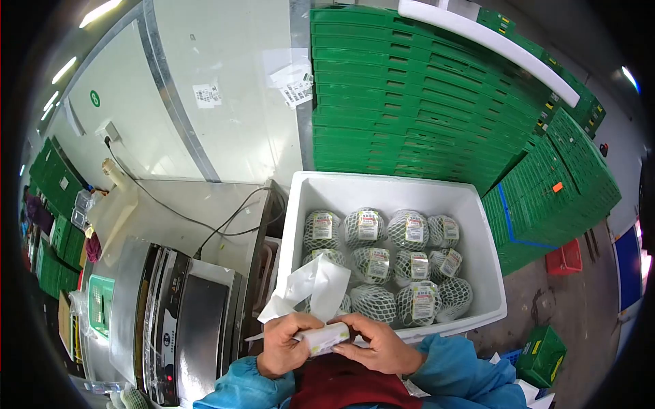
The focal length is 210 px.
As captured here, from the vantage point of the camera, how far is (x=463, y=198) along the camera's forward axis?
1.896 ft

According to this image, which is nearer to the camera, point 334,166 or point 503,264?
point 334,166

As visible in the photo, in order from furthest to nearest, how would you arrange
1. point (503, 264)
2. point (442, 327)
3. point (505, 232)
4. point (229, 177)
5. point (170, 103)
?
point (503, 264) > point (505, 232) > point (229, 177) > point (170, 103) > point (442, 327)

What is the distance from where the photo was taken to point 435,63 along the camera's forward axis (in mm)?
316

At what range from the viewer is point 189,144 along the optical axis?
576mm

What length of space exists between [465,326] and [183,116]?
3.057 ft

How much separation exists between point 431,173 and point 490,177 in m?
0.223

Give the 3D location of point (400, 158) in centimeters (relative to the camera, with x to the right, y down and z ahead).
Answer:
(17.0, -12.0, 54.5)

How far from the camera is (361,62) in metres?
0.340

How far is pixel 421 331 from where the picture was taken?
0.337m

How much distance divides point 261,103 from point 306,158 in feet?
0.716

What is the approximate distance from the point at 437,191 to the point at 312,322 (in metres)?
0.530

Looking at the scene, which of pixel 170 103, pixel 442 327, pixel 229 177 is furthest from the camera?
pixel 229 177

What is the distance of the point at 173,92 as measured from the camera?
0.390 m

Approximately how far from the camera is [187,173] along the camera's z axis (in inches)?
28.39

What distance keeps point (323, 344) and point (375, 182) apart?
1.402 ft

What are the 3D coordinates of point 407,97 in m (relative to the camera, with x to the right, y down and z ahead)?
(0.150, -0.230, 0.395)

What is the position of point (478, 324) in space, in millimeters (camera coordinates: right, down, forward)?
(319, 276, 337)

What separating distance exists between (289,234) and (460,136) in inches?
19.00

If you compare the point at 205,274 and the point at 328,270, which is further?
the point at 205,274

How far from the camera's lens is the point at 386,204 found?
24.81 inches

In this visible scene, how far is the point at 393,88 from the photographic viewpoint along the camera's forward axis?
0.381m

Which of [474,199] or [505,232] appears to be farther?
[505,232]
